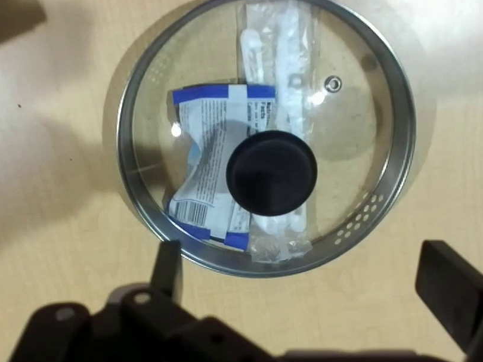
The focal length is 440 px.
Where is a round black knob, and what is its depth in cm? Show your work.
Position in the image: (272, 169)
Opposite edges: (226, 173), (316, 173)
Span in pixels = 316 - 226 = 90 px
Real span ≈ 5.3 cm
Depth = focal length · real span / span in pixels = 440 · 5.3 / 90 = 25.9 cm
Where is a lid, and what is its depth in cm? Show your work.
Position in the image: (269, 85)
Opposite edges: (118, 137), (413, 137)
Span in pixels = 413 - 118 = 295 px
Real span ≈ 21.1 cm
Depth = focal length · real span / span in pixels = 440 · 21.1 / 295 = 31.5 cm
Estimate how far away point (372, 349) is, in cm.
41.7
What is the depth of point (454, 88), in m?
0.32
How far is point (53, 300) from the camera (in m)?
0.40
